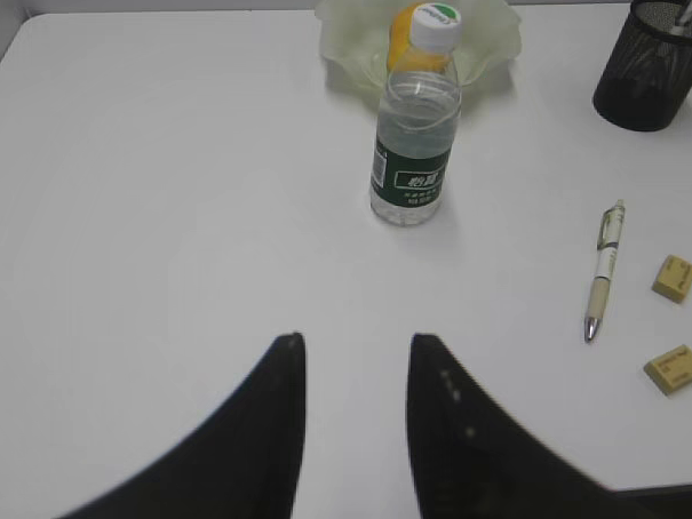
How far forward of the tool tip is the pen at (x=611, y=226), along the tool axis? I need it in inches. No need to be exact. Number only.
12
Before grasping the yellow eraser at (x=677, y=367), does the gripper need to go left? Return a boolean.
false
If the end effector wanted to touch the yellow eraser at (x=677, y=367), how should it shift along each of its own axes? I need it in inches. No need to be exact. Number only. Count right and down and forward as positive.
(8, 6, 8)
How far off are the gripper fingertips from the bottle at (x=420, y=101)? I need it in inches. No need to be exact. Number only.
11
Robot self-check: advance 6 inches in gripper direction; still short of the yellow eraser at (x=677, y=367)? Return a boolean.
true
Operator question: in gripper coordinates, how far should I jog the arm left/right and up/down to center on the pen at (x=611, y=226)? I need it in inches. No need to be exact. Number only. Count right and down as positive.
(8, 3)
